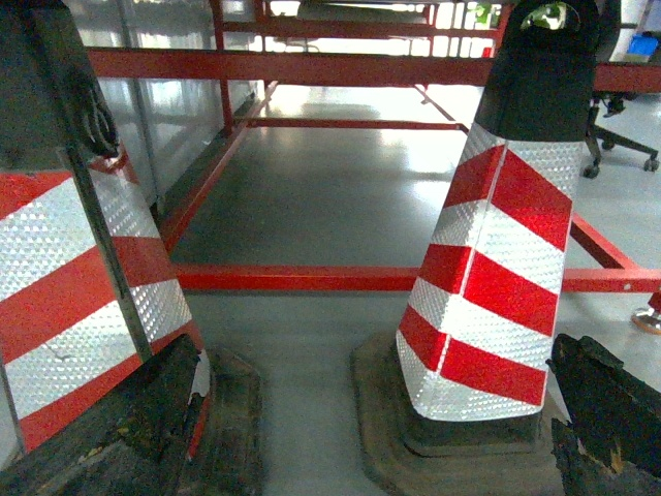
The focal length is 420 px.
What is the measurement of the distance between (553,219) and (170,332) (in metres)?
0.487

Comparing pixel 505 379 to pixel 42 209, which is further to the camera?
pixel 505 379

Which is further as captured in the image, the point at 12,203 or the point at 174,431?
the point at 12,203

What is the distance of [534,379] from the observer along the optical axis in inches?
23.60

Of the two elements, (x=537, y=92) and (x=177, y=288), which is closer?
(x=537, y=92)

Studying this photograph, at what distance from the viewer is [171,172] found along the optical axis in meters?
1.353

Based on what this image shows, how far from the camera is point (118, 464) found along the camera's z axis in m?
0.065

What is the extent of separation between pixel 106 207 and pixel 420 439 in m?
0.534

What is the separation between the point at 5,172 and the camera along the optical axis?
0.360 meters

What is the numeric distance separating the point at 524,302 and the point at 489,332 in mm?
60

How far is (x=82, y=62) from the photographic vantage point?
0.381 m

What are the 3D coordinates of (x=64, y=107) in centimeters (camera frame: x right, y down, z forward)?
(-23.9, -13.1, 36.1)

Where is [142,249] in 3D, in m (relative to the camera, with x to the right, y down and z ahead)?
(-0.223, -0.009, 0.468)

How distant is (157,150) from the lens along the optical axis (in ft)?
4.035

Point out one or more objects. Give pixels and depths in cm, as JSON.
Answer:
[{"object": "traffic cone", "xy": [491, 280], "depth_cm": 52.5}]

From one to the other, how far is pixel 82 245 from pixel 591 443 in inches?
16.87

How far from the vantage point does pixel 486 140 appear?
0.487 meters

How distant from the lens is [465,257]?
1.706 feet
